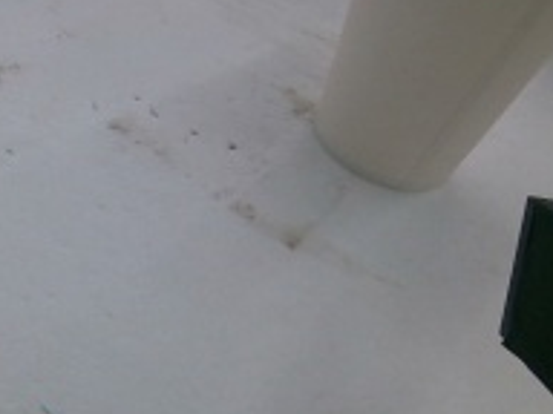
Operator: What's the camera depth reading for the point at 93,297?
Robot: 154 millimetres
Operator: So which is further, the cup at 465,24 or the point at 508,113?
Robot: The point at 508,113
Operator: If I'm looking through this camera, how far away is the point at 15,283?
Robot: 149 millimetres
